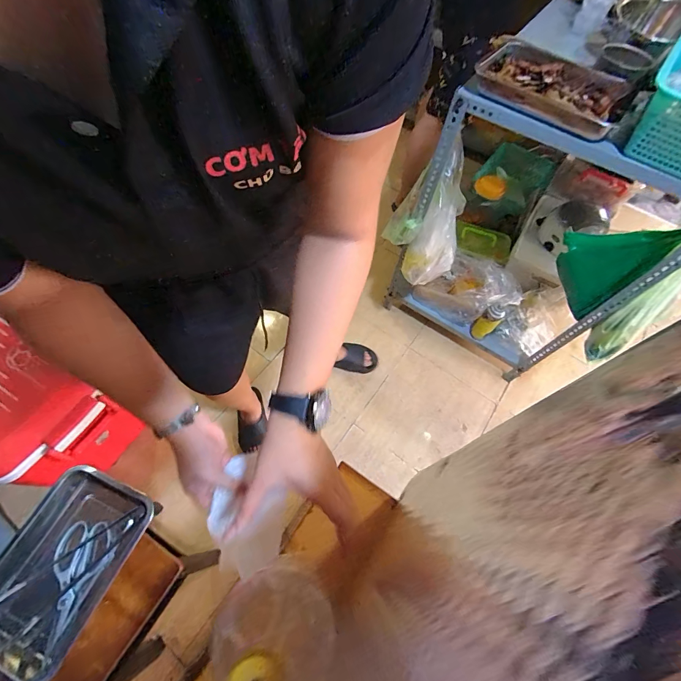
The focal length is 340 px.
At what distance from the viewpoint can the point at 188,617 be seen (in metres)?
0.93

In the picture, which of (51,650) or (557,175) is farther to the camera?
(557,175)

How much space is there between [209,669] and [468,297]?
1158 mm

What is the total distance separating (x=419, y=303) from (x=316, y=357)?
107.8 centimetres

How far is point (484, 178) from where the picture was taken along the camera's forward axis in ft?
4.72

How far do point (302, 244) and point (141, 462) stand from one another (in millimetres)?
1182

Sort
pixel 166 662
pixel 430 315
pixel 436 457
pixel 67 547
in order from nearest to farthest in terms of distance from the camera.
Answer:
pixel 67 547
pixel 166 662
pixel 436 457
pixel 430 315

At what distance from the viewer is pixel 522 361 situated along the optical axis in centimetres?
126.0

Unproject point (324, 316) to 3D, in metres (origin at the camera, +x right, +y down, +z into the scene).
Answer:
(-0.018, -0.027, 0.386)

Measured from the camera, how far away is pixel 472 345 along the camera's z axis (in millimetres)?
1358

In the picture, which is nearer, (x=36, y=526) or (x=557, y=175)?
(x=36, y=526)

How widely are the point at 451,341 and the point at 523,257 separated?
41.4 centimetres

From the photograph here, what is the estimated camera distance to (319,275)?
37.6cm

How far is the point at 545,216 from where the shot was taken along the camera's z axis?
4.216ft

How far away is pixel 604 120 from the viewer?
63.7 cm

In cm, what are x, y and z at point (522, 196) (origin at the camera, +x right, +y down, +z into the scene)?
(89.7, -71.0, 168.2)

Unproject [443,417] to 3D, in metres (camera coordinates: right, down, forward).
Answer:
(0.383, 0.289, 1.276)

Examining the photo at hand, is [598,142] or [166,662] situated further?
[166,662]

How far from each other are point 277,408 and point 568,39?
124.8 cm

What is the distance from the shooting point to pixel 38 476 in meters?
0.85

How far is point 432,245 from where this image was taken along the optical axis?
995 millimetres

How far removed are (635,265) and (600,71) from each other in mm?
433

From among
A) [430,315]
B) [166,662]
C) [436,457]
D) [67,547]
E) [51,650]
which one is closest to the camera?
[51,650]
